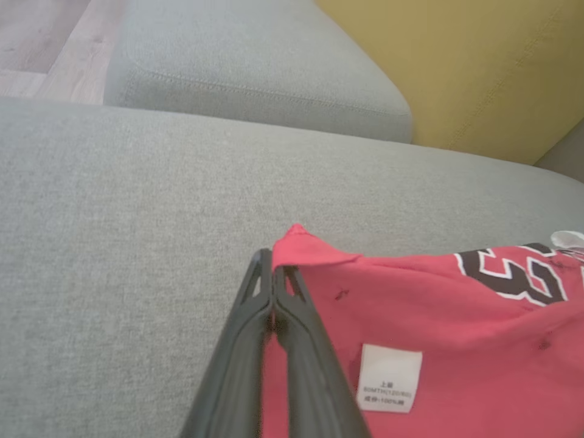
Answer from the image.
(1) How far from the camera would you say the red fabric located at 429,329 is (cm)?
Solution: 13.6
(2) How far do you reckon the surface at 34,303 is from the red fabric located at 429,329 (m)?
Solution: 0.186
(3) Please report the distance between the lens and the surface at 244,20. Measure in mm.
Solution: 563
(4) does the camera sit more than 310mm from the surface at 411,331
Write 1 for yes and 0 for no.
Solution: 0
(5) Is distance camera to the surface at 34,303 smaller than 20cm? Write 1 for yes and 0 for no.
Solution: 1
